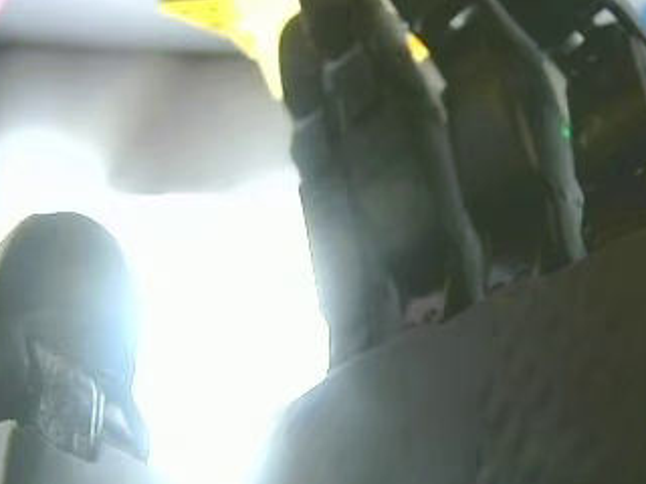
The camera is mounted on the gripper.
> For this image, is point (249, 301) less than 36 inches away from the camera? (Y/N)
Y.
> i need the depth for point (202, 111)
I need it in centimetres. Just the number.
51.4
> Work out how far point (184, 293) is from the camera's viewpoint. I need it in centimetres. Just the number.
50.4
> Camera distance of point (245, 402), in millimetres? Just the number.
490
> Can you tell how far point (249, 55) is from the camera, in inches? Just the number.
20.2
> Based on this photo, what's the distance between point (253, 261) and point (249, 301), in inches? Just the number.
1.2
